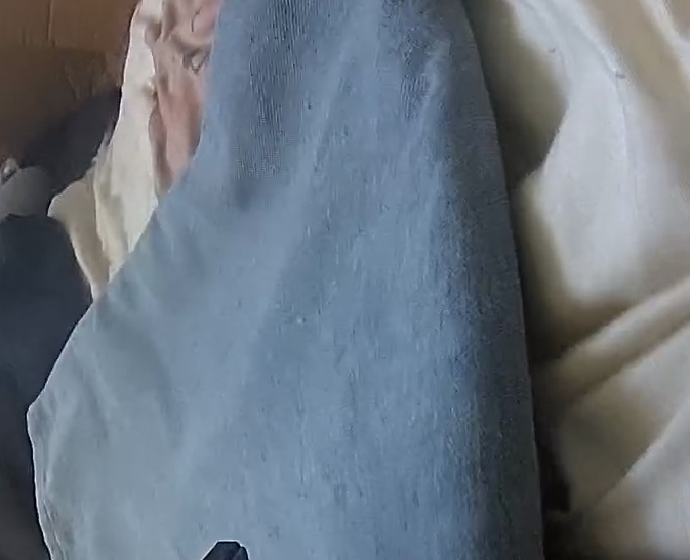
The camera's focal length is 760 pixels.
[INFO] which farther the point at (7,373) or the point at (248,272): the point at (7,373)
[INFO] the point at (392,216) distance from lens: 14.9 cm
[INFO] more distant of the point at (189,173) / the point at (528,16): the point at (189,173)
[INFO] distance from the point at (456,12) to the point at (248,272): 13.6 cm
